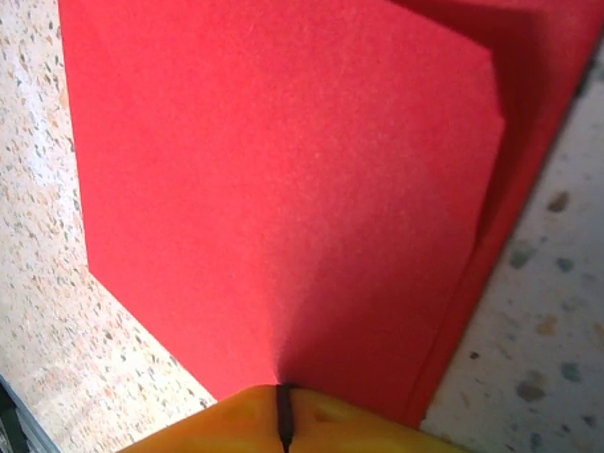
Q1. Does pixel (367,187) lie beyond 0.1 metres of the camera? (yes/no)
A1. No.

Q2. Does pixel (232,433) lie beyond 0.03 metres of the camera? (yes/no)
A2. Yes.

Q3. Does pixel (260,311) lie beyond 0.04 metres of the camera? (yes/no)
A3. Yes.

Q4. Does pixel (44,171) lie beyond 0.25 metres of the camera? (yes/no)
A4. No.

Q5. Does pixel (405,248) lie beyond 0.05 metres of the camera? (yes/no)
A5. Yes.

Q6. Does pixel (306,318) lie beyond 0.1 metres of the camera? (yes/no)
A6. No.

